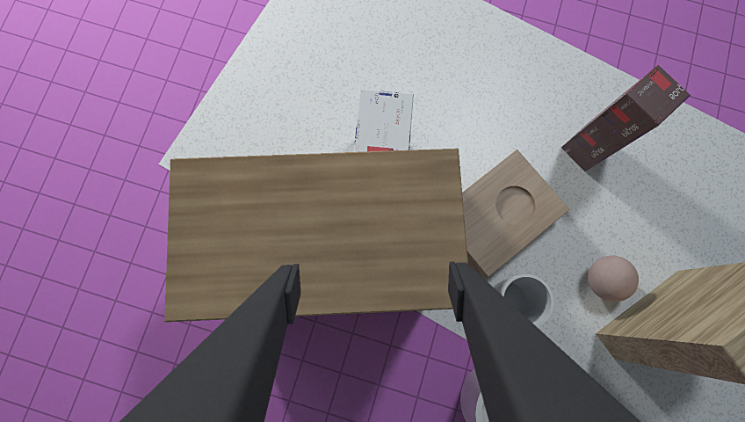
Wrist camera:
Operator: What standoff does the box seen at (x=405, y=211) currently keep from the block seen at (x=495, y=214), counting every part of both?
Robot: approximately 1.3 centimeters
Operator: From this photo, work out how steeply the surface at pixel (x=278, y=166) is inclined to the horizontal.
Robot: approximately 0°
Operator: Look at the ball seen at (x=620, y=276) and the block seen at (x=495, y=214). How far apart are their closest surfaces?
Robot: approximately 5.3 centimeters
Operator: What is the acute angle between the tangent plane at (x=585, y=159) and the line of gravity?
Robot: approximately 0°
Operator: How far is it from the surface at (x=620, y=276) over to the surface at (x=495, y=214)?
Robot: approximately 12.1 centimeters
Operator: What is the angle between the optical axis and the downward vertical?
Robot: approximately 11°
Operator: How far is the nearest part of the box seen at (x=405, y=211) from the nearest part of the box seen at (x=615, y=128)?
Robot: approximately 16.4 centimeters
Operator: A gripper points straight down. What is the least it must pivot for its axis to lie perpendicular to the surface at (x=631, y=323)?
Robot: approximately 90°
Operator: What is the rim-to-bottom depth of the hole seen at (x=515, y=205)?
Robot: approximately 0.4 centimeters
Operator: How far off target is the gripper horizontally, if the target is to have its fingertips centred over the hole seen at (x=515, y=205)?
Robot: approximately 16.4 centimeters
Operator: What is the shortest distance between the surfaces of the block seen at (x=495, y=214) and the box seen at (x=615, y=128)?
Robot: approximately 5.0 centimeters
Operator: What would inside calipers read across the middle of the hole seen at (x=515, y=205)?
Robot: approximately 3.8 centimeters
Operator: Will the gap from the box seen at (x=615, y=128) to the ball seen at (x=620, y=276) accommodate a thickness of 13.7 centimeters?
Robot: no
